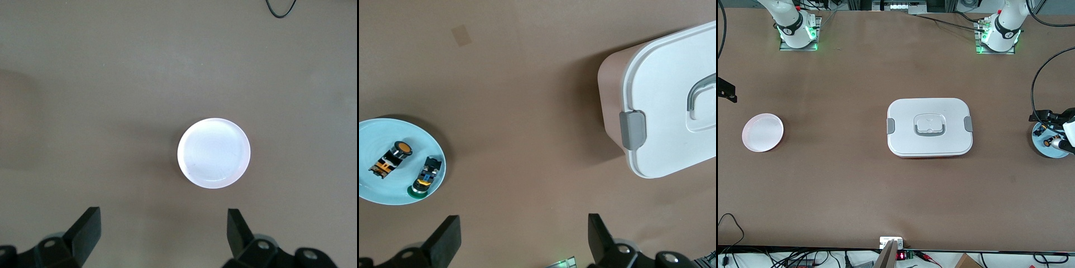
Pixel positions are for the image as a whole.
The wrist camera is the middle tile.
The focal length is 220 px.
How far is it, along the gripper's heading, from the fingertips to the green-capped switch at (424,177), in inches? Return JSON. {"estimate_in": 9.6}
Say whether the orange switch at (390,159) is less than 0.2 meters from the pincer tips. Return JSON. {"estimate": false}
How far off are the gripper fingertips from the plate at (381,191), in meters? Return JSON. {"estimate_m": 0.416}
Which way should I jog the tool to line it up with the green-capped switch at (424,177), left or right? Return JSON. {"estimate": "left"}
